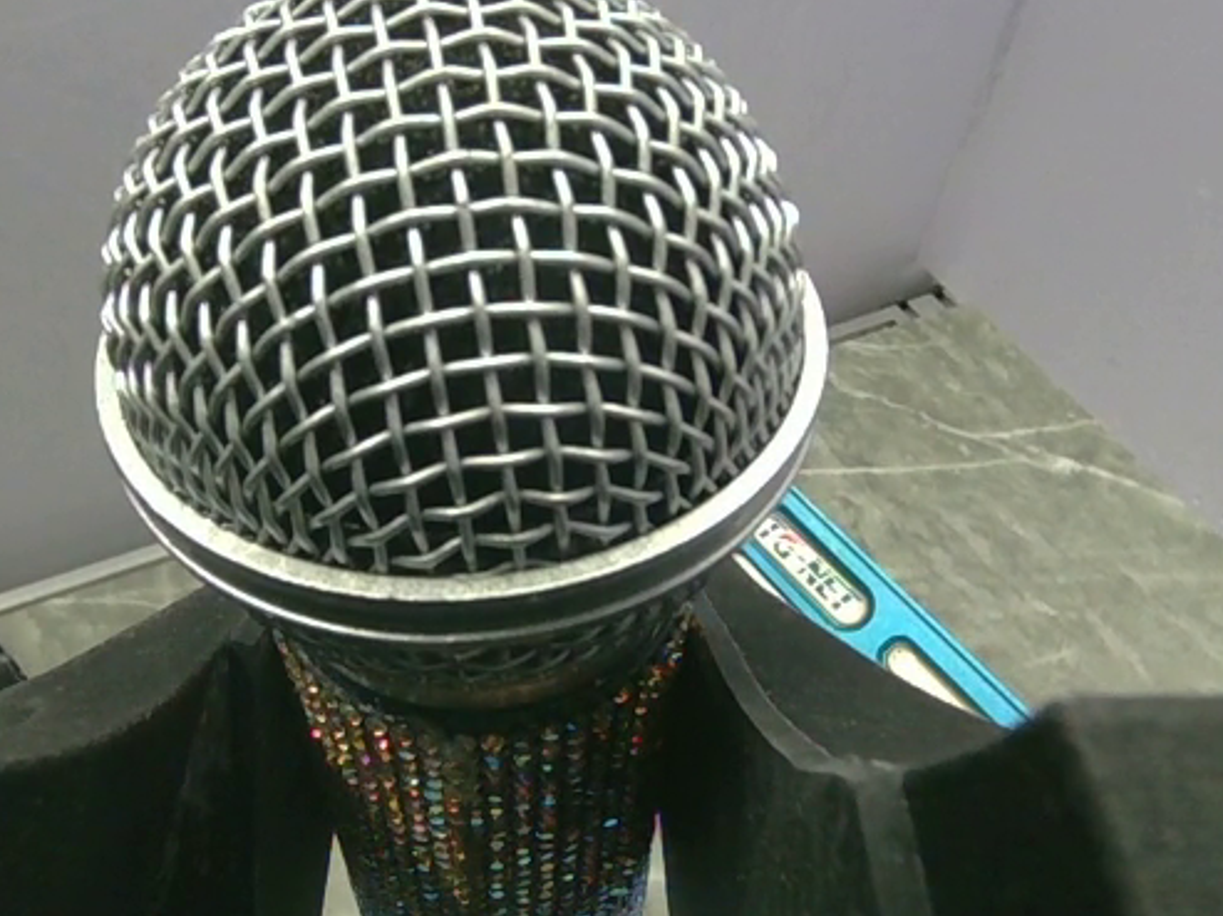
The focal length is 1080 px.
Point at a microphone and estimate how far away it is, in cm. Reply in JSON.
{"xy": [460, 363], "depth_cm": 6.5}
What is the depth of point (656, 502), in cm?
7.1
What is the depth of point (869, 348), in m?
0.68
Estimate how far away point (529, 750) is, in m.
0.09
